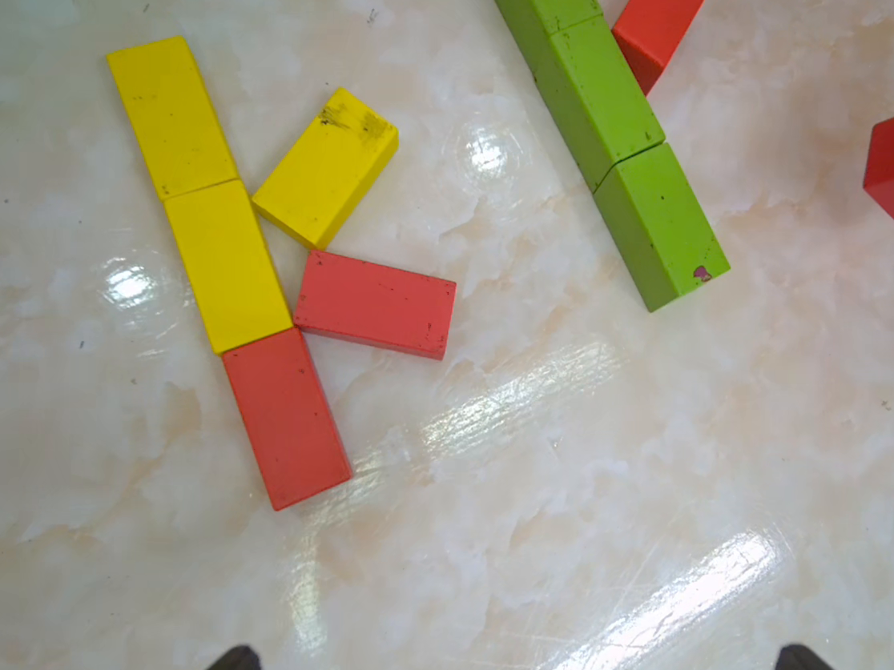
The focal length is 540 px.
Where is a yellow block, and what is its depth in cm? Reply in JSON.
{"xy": [324, 166], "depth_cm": 22.0}
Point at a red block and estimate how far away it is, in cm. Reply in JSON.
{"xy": [374, 302], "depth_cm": 21.6}
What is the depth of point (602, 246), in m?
0.255
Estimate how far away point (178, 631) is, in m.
0.198
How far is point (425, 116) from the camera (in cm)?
24.6
